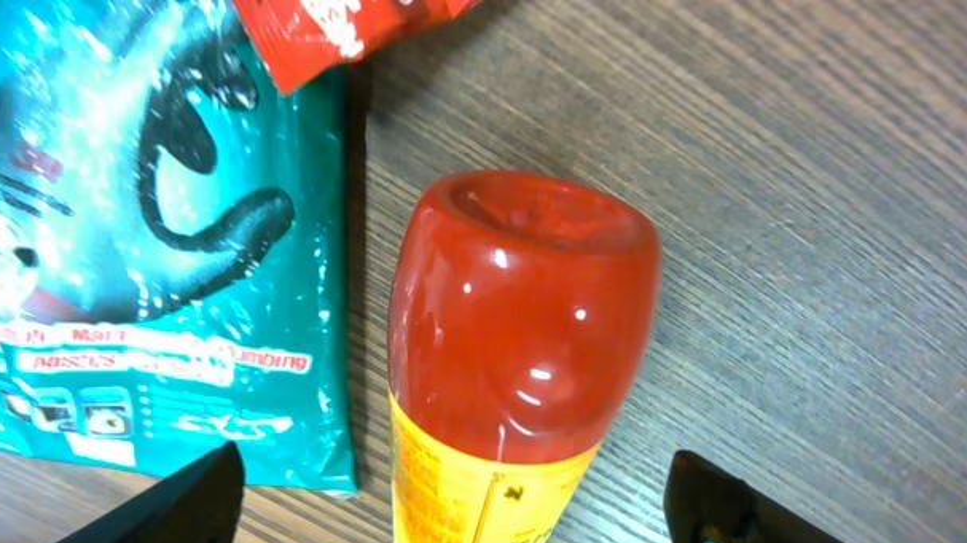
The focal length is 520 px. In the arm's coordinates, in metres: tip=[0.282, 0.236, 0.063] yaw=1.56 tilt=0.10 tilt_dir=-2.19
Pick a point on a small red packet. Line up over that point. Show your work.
Small red packet: at (311, 34)
Where the gripper would land: (459, 423)
Error right in the image ≈ -0.037 m
Error up in the image ≈ 0.077 m
Image right, in the arm's axes = (cos(yaw), sin(yaw)) = (cos(1.56), sin(1.56)) = (0.011, 1.000)
Image up, in the arm's axes = (-sin(yaw), cos(yaw)) = (-1.000, 0.011)
Move = error right × image right + error up × image up = -0.037 × (0.011, 1.000) + 0.077 × (-1.000, 0.011) = (-0.077, -0.036) m
Target = tip + move = (0.282, 0.236) + (-0.077, -0.036) = (0.205, 0.200) m
Length of the move = √((-0.077)² + (-0.036)²) = 0.085 m
Lined up to begin with (within 0.02 m)? 0.085 ≥ 0.02, so no
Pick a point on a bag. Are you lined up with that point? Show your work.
Bag: at (148, 265)
Where the gripper would land: (459, 423)
Error right in the image ≈ -0.096 m
Error up in the image ≈ 0.017 m
Image right, in the arm's axes = (cos(yaw), sin(yaw)) = (cos(1.56), sin(1.56)) = (0.011, 1.000)
Image up, in the arm's axes = (-sin(yaw), cos(yaw)) = (-1.000, 0.011)
Move = error right × image right + error up × image up = -0.096 × (0.011, 1.000) + 0.017 × (-1.000, 0.011) = (-0.018, -0.096) m
Target = tip + move = (0.282, 0.236) + (-0.018, -0.096) = (0.264, 0.140) m
Length of the move = √((-0.018)² + (-0.096)²) = 0.098 m
Lined up (within 0.02 m)? 0.098 ≥ 0.02, so no
